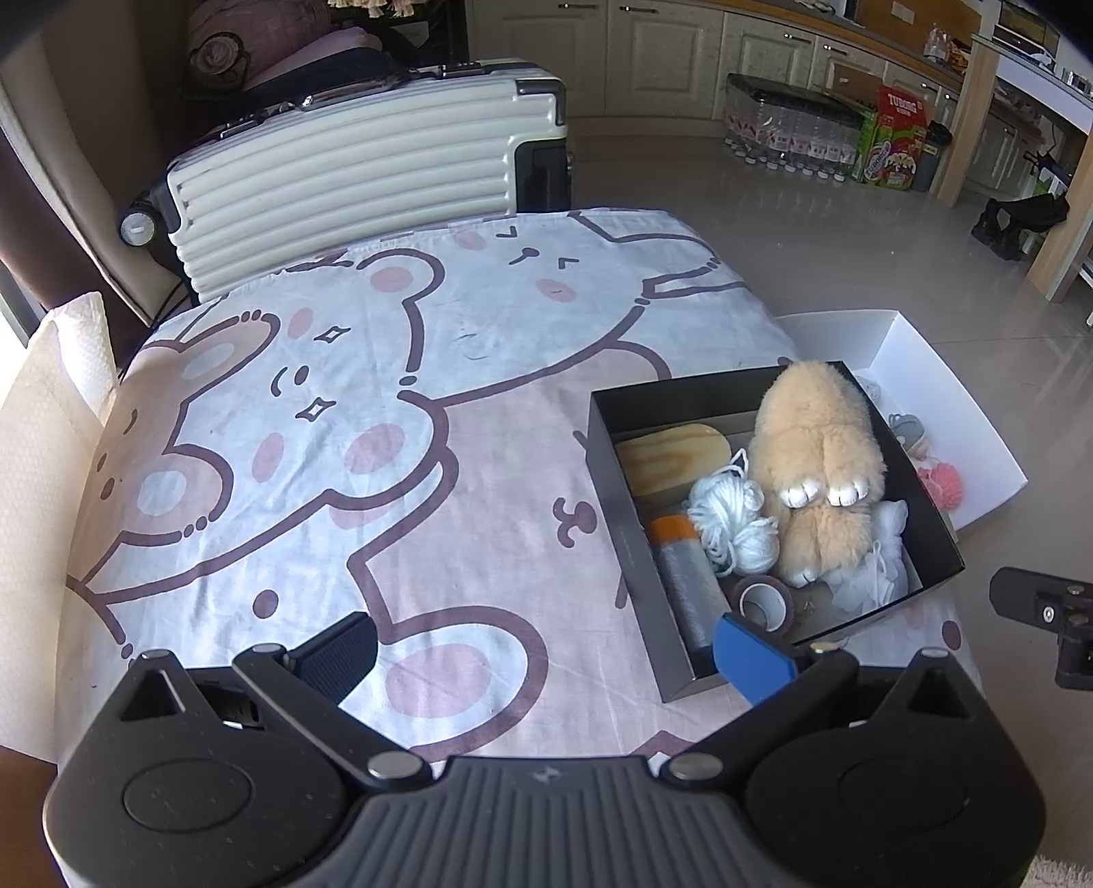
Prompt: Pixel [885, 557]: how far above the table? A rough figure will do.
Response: 36 millimeters

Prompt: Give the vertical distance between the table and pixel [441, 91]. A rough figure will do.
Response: 177 millimeters

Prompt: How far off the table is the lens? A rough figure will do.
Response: 292 millimeters

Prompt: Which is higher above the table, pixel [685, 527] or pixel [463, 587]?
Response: pixel [685, 527]

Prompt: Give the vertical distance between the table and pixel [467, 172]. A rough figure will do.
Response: 71 millimeters

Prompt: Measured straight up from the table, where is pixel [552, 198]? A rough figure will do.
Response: 16 millimeters

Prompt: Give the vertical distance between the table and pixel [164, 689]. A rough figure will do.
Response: 211 millimeters

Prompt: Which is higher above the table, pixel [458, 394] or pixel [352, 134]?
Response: pixel [352, 134]

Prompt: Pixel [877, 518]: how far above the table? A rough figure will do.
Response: 40 millimeters

